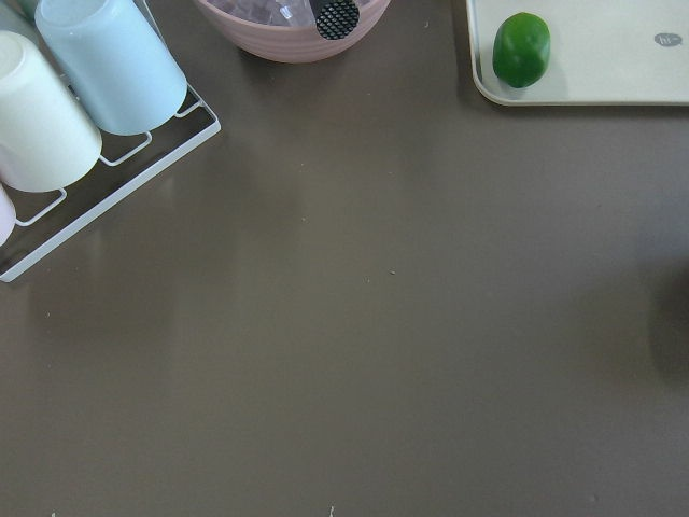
Prompt: How far does the spot at pixel column 125, row 409 lie from the point of view of this shot?
Response: 15.4 in

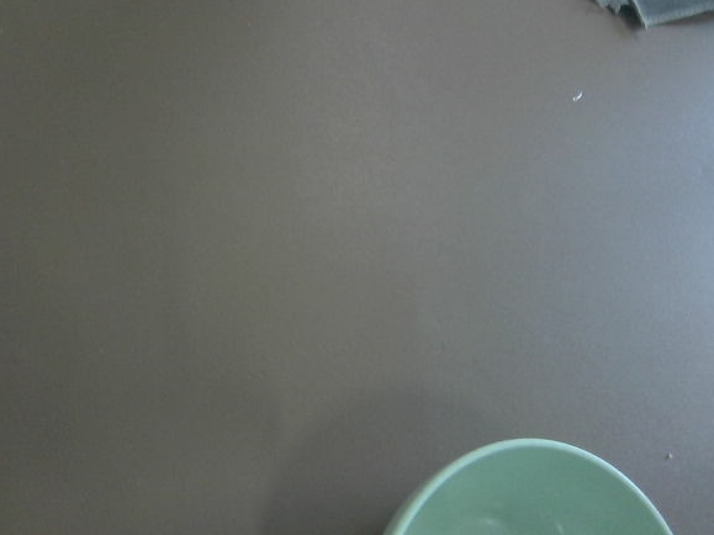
Prompt: How far does the spot at pixel column 413, row 417 lie from the point of view of this shot?
Response: 10.5 in

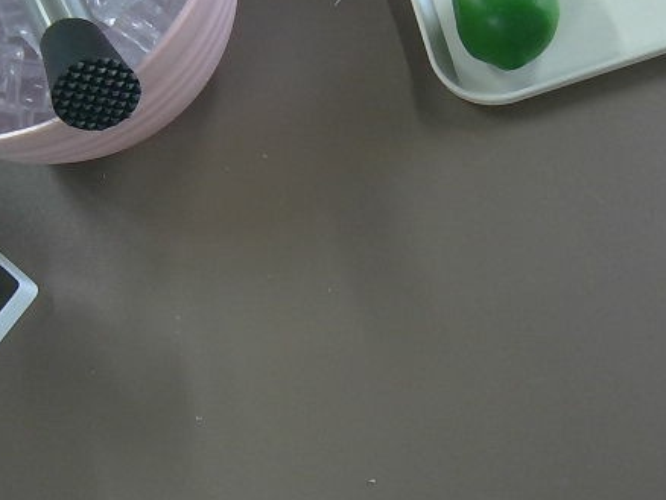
Prompt: How far does the spot at pixel column 157, row 73 lie from the point of view of this shot?
Response: 11.7 in

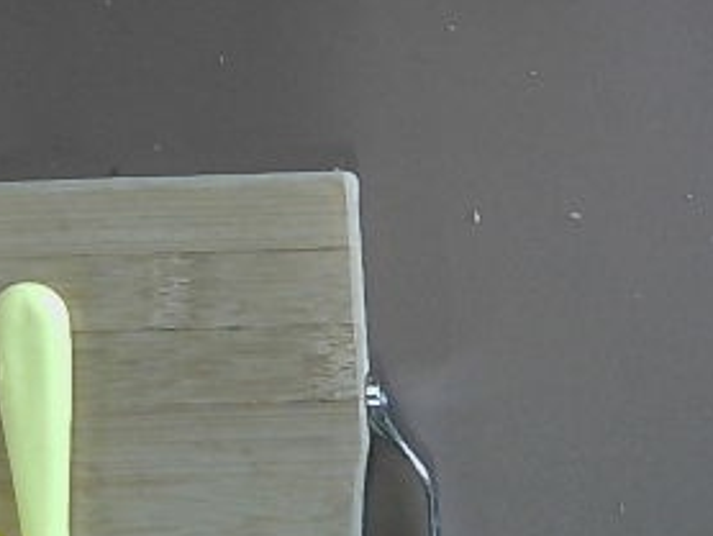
Prompt: How far does the spot at pixel column 321, row 347 lie from the point of view of this shot?
Response: 13.6 in

